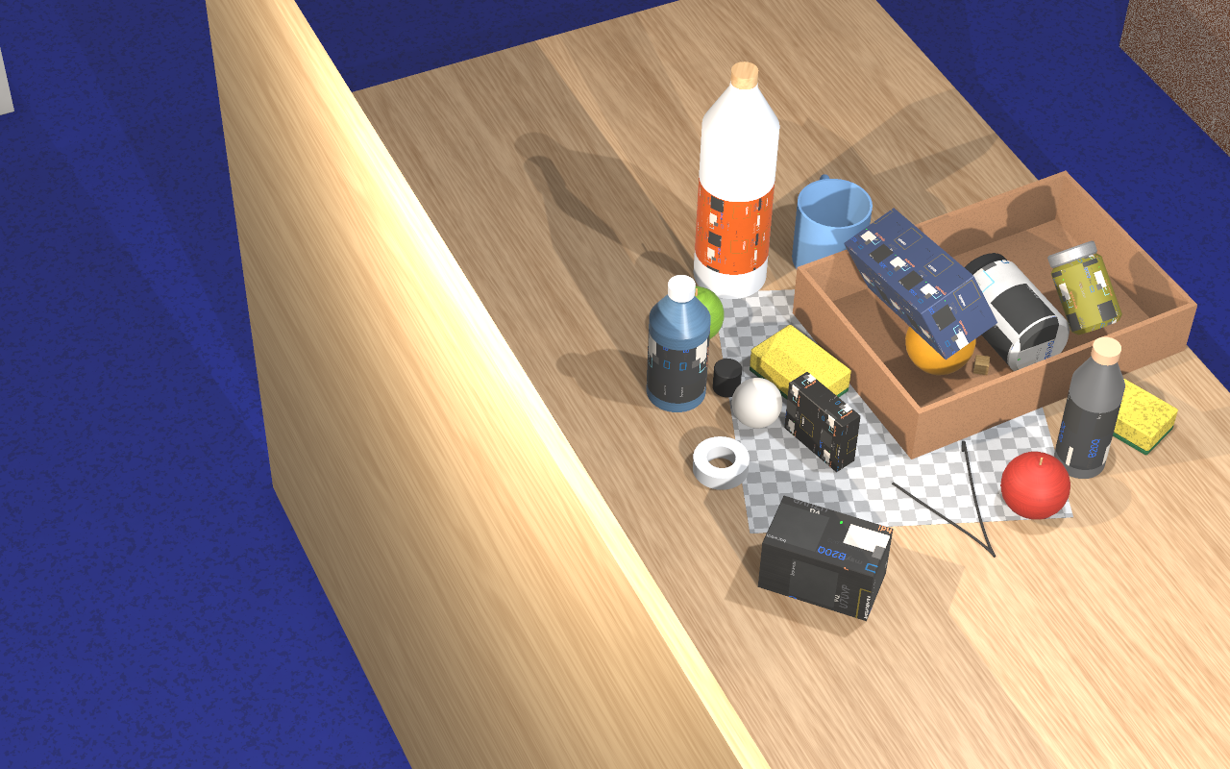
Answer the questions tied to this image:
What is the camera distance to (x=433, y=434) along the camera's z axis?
7.882ft

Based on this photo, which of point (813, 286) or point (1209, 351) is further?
point (1209, 351)

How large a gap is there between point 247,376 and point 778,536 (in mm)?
1453

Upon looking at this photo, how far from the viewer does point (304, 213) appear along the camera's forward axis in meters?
2.656

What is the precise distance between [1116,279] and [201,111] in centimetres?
190.0

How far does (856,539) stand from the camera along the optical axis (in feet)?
7.814

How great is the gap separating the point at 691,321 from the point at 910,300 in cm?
24.2

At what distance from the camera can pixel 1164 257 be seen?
3.841 meters

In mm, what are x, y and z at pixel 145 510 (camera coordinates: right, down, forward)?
(-701, 189, 3421)

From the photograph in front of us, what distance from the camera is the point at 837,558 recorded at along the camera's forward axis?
2364mm

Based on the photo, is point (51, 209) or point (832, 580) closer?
point (832, 580)

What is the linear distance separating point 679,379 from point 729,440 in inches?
3.51

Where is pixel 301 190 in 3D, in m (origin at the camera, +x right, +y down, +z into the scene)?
(-0.360, -0.222, 2.632)

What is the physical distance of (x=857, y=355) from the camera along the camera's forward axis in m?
2.596

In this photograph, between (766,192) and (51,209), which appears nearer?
(766,192)

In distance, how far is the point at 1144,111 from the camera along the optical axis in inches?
161.55

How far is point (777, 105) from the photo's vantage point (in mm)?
2982
